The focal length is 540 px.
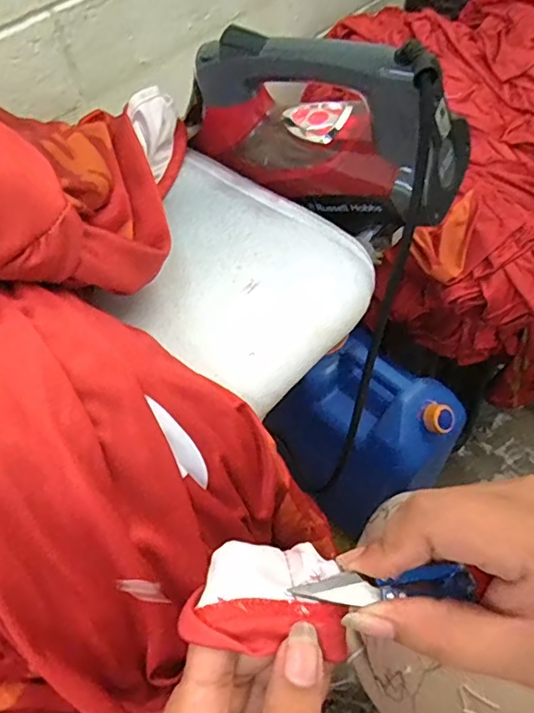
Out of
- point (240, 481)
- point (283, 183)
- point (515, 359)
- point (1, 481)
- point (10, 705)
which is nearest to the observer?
point (1, 481)

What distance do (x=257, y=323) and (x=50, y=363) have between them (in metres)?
0.171

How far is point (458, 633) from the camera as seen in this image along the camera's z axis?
0.632 feet

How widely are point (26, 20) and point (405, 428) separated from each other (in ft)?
2.182

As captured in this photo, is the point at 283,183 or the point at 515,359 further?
the point at 515,359

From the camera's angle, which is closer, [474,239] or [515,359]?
[474,239]

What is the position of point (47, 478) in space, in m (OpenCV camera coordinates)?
(-0.097, 0.054, 0.238)

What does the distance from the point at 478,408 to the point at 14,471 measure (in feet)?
3.545

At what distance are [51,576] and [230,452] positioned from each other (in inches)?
4.89

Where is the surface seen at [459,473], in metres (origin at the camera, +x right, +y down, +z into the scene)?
(0.384, 0.234, 1.078)

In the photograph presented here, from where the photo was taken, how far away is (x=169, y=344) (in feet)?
1.245

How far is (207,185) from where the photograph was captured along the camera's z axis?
0.474m

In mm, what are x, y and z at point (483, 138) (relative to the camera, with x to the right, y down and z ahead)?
(305, -307, 764)

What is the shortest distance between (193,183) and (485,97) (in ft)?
1.844

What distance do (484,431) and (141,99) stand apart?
96.1 cm

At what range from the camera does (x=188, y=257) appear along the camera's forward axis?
423 mm

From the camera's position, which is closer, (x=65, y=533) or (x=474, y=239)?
(x=65, y=533)

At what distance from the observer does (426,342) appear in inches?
33.80

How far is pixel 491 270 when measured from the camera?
28.39 inches

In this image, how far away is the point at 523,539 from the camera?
183mm

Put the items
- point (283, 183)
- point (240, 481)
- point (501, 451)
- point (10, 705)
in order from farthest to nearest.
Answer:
point (501, 451)
point (283, 183)
point (240, 481)
point (10, 705)

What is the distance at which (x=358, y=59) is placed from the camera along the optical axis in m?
0.405

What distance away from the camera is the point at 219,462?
0.323m
